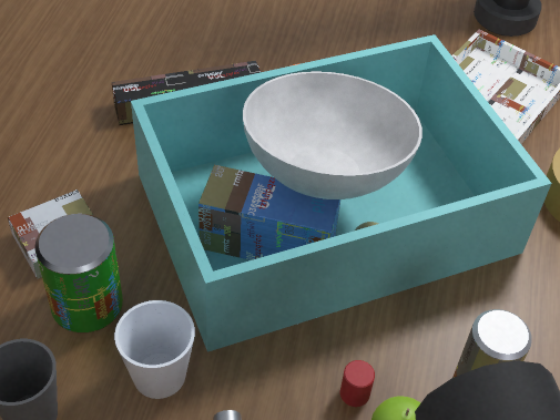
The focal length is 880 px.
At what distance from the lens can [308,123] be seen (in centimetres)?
100.1

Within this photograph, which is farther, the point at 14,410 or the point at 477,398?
the point at 14,410

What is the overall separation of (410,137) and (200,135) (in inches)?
9.85

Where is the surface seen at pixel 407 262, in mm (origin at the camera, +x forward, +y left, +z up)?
(919, -134, -55)

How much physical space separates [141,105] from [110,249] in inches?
7.47

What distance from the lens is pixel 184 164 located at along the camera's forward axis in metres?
1.054

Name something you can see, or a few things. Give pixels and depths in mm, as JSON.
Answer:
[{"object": "cup", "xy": [20, 381], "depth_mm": 840}, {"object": "bowl", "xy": [331, 133], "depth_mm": 1002}, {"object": "can", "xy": [80, 272], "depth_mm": 827}]

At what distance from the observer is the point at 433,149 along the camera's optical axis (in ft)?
3.613

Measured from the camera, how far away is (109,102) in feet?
3.715

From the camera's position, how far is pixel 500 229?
94.3cm

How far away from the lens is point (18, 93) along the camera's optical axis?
113.5cm

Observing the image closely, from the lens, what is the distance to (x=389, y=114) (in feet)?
3.206

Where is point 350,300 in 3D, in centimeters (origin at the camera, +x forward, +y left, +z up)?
(93.4, -7.6, -9.7)

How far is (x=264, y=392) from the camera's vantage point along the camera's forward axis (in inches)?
34.36

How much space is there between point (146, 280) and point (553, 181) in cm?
48.4

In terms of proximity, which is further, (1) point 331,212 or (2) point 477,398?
(1) point 331,212

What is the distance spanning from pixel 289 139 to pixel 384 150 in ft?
0.350

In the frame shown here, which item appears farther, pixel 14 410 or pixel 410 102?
pixel 410 102
